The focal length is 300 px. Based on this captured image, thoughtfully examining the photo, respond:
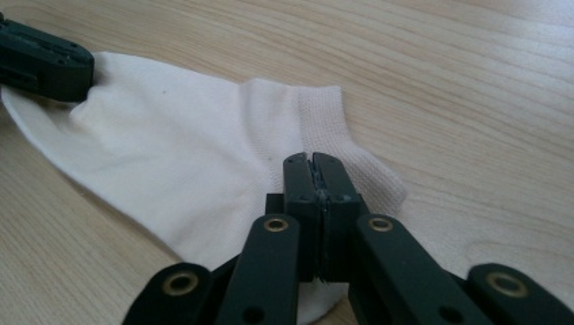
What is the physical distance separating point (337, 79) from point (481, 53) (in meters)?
0.063

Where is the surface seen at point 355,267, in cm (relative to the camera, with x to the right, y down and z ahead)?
(1.7, 2.5, 7.1)

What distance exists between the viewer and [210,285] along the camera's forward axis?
0.179ft

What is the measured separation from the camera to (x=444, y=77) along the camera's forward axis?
126mm

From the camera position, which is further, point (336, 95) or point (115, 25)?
point (115, 25)

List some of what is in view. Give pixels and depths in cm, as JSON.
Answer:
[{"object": "sock", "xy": [190, 155], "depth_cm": 11.3}]

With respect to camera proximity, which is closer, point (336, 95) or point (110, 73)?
point (336, 95)

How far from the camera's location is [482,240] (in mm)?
95

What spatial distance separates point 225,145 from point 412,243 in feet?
0.236

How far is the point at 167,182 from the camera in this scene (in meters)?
0.107

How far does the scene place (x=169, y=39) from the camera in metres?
0.174

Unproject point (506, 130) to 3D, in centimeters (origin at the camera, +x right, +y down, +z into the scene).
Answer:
(8.3, -1.2, 11.0)

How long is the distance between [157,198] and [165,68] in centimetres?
7.8

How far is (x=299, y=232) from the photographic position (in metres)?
0.068

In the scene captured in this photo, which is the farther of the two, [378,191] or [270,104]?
[270,104]

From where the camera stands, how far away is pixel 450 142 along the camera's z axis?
0.112m

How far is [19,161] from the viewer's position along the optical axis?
0.497ft

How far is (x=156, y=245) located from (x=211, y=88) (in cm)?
7.1
